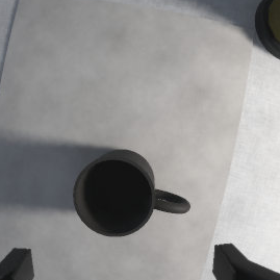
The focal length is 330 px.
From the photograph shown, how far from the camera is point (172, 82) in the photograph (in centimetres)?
35.3

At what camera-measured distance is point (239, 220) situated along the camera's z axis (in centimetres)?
36.1

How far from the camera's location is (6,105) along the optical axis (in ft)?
1.18

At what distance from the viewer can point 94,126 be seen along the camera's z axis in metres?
0.36

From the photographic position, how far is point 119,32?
352mm

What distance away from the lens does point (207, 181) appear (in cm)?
35.8
